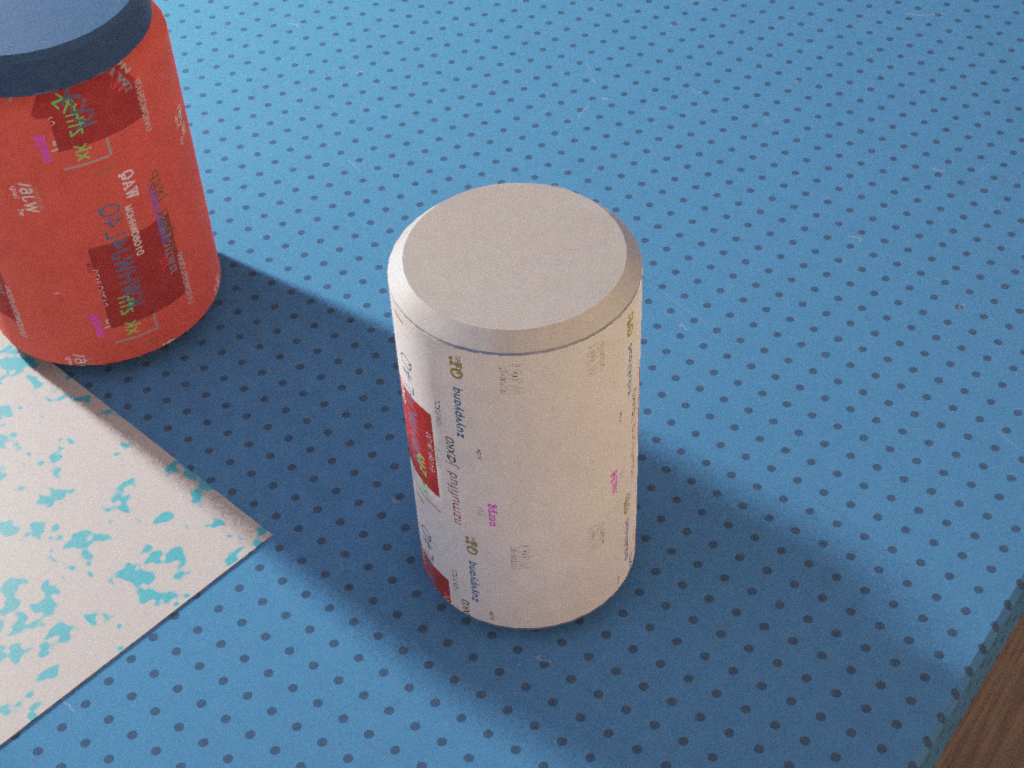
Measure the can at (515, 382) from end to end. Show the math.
True size ≈ 13.2 cm
Edge pixels: (515, 183), (515, 629)
Apparent size = 629 - 183 = 446 px
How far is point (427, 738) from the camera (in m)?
0.455
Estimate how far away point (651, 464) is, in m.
0.525
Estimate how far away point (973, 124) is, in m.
0.646
